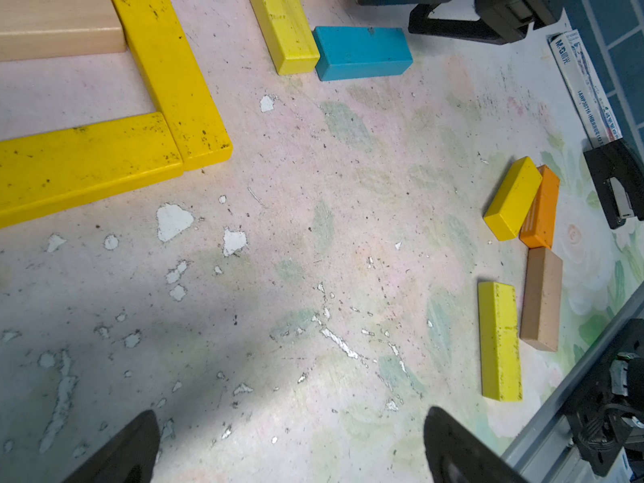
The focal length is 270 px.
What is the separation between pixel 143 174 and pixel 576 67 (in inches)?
21.15

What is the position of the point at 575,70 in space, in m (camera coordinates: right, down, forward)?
(0.327, -0.209, 0.413)

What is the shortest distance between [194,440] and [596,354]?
1.373 feet

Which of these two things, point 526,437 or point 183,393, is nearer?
point 183,393

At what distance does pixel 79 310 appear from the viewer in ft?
0.372

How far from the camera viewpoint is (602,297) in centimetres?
36.0

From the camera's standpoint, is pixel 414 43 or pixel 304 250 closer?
pixel 304 250

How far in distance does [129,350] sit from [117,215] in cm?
6.4

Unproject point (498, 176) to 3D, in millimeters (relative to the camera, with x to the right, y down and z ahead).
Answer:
(175, -60, 302)

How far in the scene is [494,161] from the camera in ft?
0.992

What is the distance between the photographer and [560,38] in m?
0.411

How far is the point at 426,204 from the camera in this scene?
24.2cm

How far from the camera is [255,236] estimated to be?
16.3 centimetres

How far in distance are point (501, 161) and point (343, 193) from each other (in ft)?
0.673

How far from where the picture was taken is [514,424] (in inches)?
9.68

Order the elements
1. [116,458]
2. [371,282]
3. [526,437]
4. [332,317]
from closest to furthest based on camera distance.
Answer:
[116,458] → [332,317] → [371,282] → [526,437]

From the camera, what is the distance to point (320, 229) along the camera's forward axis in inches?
7.35
